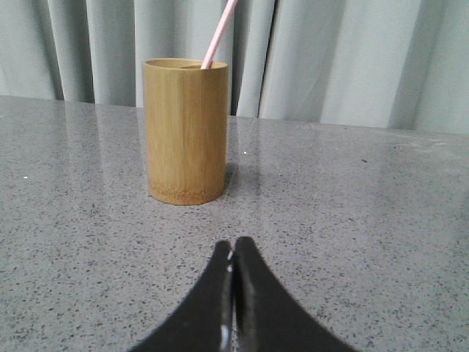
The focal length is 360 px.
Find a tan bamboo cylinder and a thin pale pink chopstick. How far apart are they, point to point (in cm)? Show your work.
Tan bamboo cylinder: at (185, 132), depth ≈ 31.8 cm
Thin pale pink chopstick: at (218, 33), depth ≈ 35.9 cm
Difference in the image plane ≈ 10.5 cm
Depth difference = 35.9 − 31.8 = 4.1 cm
Straight-line distance = √(difference in the image plane² + depth difference²) = √(10.5² + 4.1²) = 11.3 cm
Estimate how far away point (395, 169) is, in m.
0.469
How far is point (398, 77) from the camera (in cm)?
61.8
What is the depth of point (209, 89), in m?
0.312
